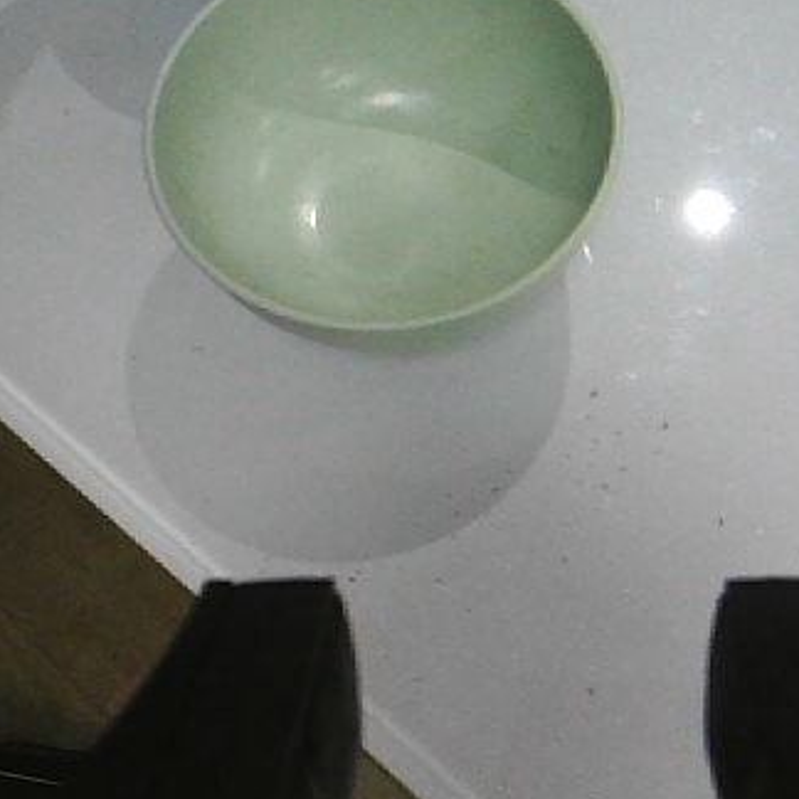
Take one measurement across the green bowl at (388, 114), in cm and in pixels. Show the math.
Real size ≈ 12.9 cm
Edge pixels: (146, 133), (617, 133)
Size in pixels = 617 - 146 = 471 px
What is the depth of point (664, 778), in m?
0.33
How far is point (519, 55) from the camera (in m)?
0.38
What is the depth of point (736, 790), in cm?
10.3
